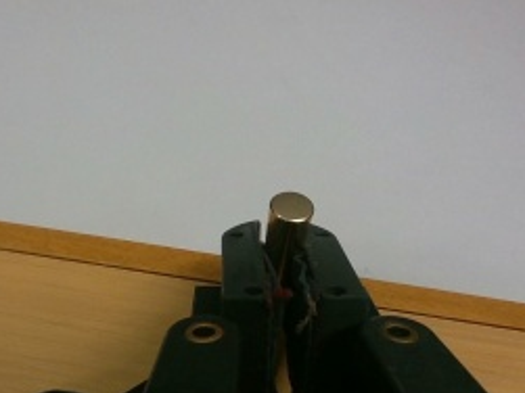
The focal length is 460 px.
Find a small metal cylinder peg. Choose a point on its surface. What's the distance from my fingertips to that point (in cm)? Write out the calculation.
Where the fingertips would meet: at (271, 277), depth ≈ 11.4 cm
Small metal cylinder peg: at (291, 210), depth ≈ 8.6 cm
Ahead = object depth − fingertip depth = 8.6 − 11.4 = -2.8 cm
Right of the fingertips ≈ 0.2 cm
Down from the fingertips ≈ -1.4 cm
Total distance = √(ahead² + right² + down²) = √((-2.8)² + 0.2² + (-1.4)²) = 3.1 cm
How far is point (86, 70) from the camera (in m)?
0.22
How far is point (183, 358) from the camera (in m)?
0.06
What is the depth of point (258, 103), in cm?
21.8
